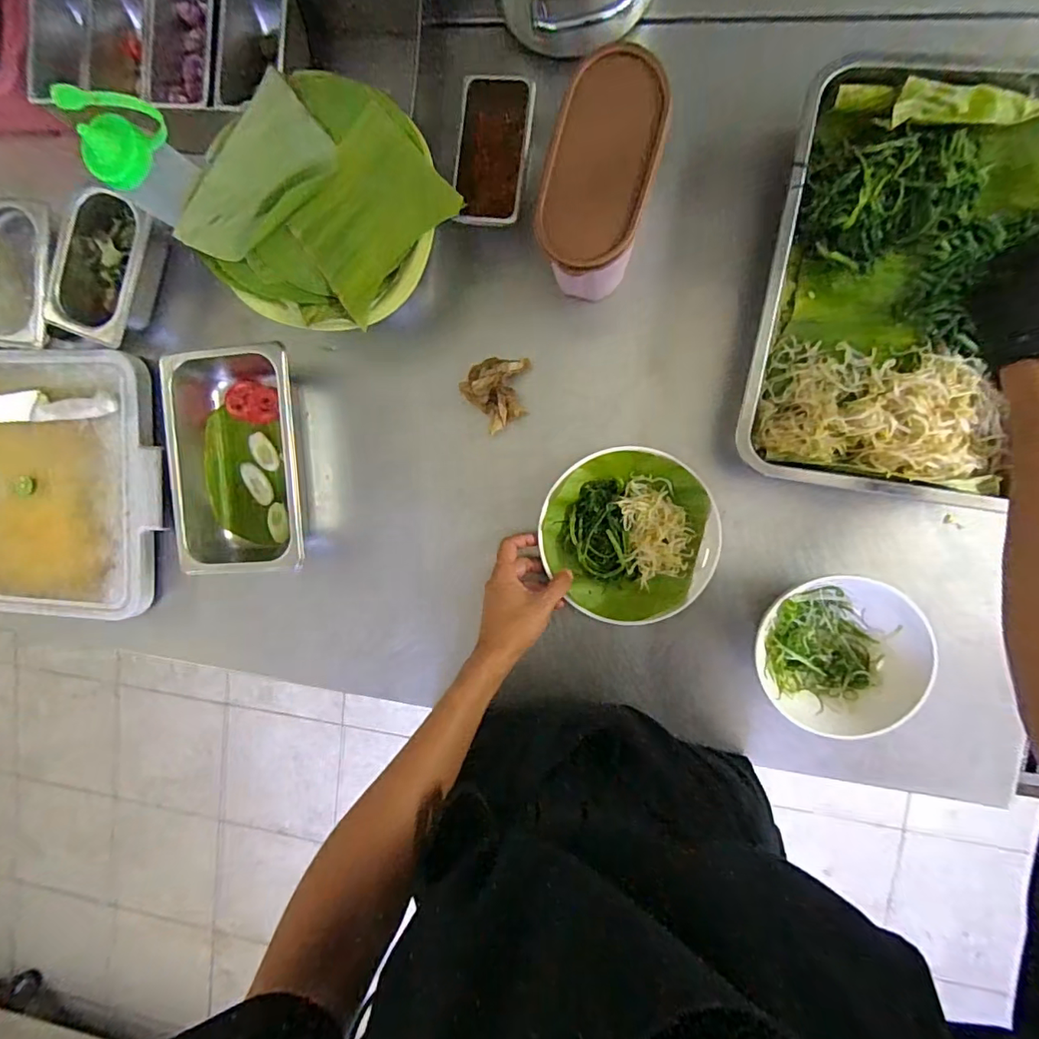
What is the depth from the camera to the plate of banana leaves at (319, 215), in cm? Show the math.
Opposite edges: (383, 92), (253, 310)
Physical size parallel to the image plane ≈ 25.4 cm
Size in pixels = √((383 − 253)² + (310 − 92)²) = 254 px
Focal length ≈ 520 px
Depth = focal length × physical size ÷ size in pixels = 520 × 25.4 ÷ 254 = 52.0 cm
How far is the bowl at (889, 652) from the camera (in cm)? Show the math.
Opposite edges: (754, 658), (939, 658)
Physical size parallel to the image plane ≈ 19.7 cm
Size in pixels = 939 − 754 = 185 px
Depth = focal length × physical size ÷ size in pixels = 520 × 19.7 ÷ 185 = 55.4 cm
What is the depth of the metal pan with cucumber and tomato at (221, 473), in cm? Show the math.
Opposite edges: (221, 348), (243, 571)
Physical size parallel to the image plane ≈ 27.7 cm
Size in pixels = √((243 − 221)² + (571 − 348)²) = 224 px
Depth = focal length × physical size ÷ size in pixels = 520 × 27.7 ÷ 224 = 64.3 cm
